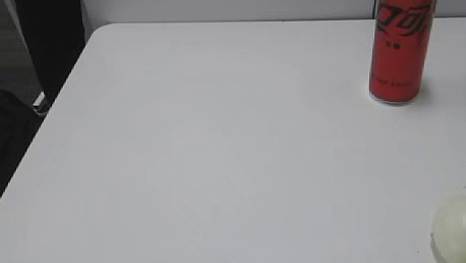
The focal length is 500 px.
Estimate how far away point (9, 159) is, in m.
0.77
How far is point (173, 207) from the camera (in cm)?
44.7
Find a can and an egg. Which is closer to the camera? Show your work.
Can: at (407, 30), depth ≈ 46.7 cm
Egg: at (463, 232), depth ≈ 35.5 cm
Comparison: 35.5 < 46.7
Closer to the camera: egg
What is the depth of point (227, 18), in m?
0.67
